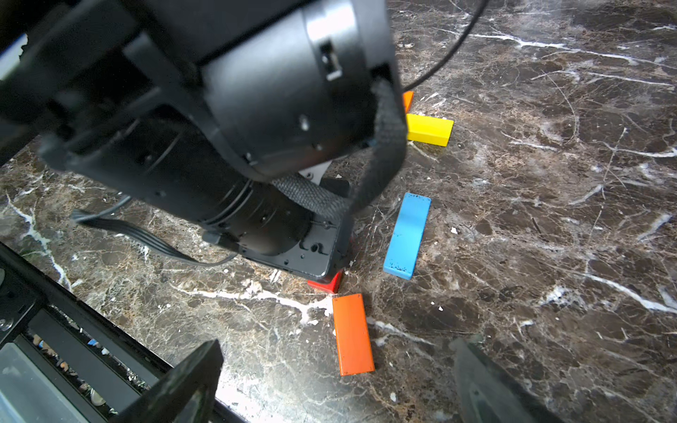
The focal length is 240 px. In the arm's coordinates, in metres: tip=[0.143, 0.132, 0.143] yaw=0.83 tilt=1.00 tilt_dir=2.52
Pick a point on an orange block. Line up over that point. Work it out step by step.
Orange block: at (355, 359)
Spot straight below the gripper: (362, 359)
Offset right in the image ≈ -0.006 m
Offset up in the image ≈ 0.000 m
Image right, in the arm's axes = (cos(yaw), sin(yaw)) = (cos(0.83), sin(0.83)) = (0.675, 0.738)
Image up, in the arm's axes = (-sin(yaw), cos(yaw)) = (-0.738, 0.675)
Move = offset right × image right + offset up × image up = -0.006 × (0.675, 0.738) + 0.000 × (-0.738, 0.675) = (-0.004, -0.004) m
Goal = tip + move = (0.143, 0.132) + (-0.004, -0.004) = (0.139, 0.128) m
Length of the move = √((-0.004)² + (-0.004)²) = 0.006 m
Lined up to begin with (within 0.02 m)? 0.006 < 0.02, so yes
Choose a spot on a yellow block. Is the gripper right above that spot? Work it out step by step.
Yellow block: at (428, 129)
Spot straight below the gripper: (362, 359)
Offset right in the image ≈ 0.096 m
Offset up in the image ≈ 0.238 m
Image right, in the arm's axes = (cos(yaw), sin(yaw)) = (cos(0.83), sin(0.83)) = (0.675, 0.738)
Image up, in the arm's axes = (-sin(yaw), cos(yaw)) = (-0.738, 0.675)
Move = offset right × image right + offset up × image up = 0.096 × (0.675, 0.738) + 0.238 × (-0.738, 0.675) = (-0.111, 0.231) m
Goal = tip + move = (0.143, 0.132) + (-0.111, 0.231) = (0.032, 0.363) m
Length of the move = √((-0.111)² + 0.231²) = 0.256 m
Lined up (within 0.02 m)? 0.256 ≥ 0.02, so no
